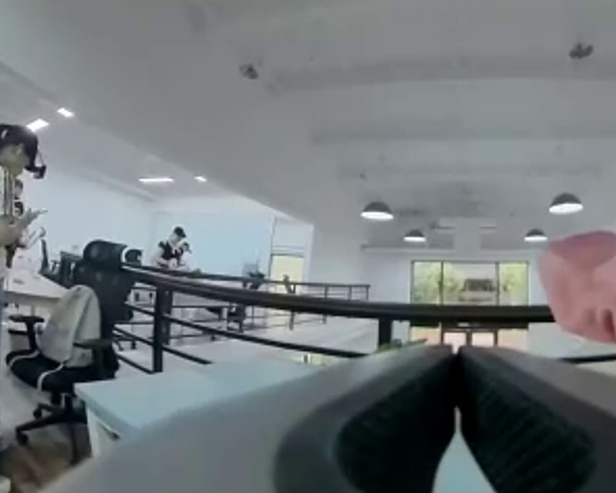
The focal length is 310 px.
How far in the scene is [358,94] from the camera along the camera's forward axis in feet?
14.226

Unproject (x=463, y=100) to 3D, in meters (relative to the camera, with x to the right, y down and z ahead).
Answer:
(2.115, -2.129, 3.836)

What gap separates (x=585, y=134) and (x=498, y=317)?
4.833 m

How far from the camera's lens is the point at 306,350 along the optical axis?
1.528m

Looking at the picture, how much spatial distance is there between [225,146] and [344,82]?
1839mm

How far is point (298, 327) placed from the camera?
21.598 feet

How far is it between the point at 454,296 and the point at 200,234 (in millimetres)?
6088

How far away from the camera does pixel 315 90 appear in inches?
176.33

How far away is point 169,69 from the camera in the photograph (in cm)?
338.4

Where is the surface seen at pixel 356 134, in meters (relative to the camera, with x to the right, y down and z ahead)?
(0.786, -2.012, 5.478)

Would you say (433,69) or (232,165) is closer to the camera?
(433,69)

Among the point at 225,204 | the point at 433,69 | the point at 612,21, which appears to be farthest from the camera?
the point at 225,204

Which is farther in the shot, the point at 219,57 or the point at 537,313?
the point at 219,57

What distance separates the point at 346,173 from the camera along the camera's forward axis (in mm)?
7022

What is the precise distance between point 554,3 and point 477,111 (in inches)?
88.58

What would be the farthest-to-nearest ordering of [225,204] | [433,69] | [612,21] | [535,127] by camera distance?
[225,204] > [535,127] > [433,69] > [612,21]

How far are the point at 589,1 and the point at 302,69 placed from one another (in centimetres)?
363.7

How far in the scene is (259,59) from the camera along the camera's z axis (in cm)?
397.5

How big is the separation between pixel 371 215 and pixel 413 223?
8.631 ft

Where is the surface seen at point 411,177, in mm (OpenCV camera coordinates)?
(2087, -1432, 6278)

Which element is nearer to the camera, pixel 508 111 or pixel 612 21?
pixel 612 21

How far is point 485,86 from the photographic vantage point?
11.040 feet

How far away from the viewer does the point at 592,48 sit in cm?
144.0
